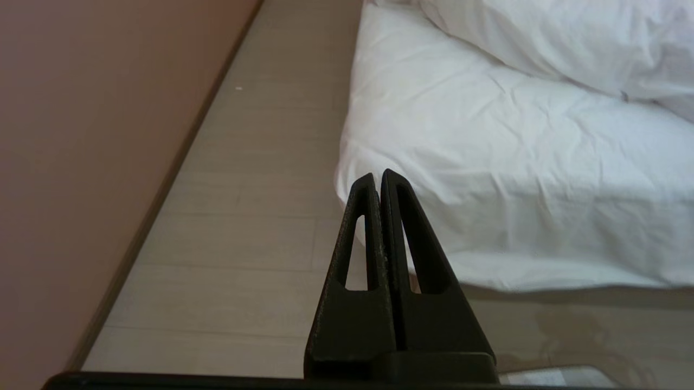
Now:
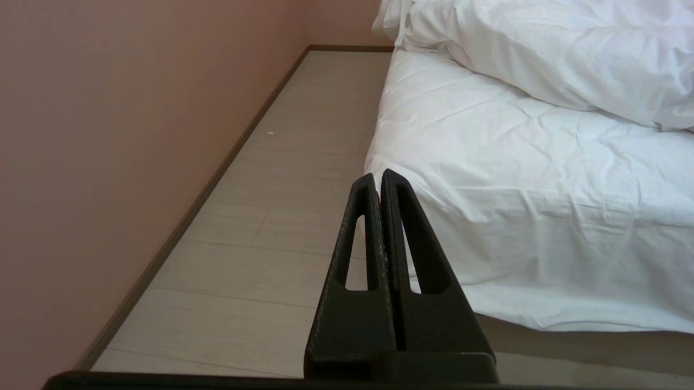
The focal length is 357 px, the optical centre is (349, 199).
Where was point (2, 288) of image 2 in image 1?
out of view
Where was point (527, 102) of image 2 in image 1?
[501, 71]
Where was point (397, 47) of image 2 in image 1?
[366, 1]
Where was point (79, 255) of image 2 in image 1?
[59, 245]
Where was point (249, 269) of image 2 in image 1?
[233, 238]
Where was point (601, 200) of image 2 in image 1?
[565, 180]
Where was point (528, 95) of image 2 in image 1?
[502, 63]
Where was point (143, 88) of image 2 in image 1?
[94, 59]
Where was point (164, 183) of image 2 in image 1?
[134, 158]
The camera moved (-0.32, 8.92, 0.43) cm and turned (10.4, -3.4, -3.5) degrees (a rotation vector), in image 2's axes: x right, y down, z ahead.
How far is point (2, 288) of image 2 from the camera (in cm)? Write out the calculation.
Match in image 1: out of view, so can't triangulate
Depth by eye ≈ 69.9 cm
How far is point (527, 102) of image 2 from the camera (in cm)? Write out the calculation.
Match in image 1: (501, 71)
Lens distortion: small
With the camera's turn undone = (501, 71) rotated by (-10.4, 3.4, 3.5) degrees = (525, 148)
Parallax in y = 148 − 102 = 46 px
Pixels from centre = 148 − 199 = -51 px
Depth = (focal length × move down − pixels from centre × move ahead) / parallax = (357 × 8.92 − (-51) × 0.43) / 46 = (3184.44 − (-21.93)) / 46 = 3206.37 / 46 = 69.7 cm
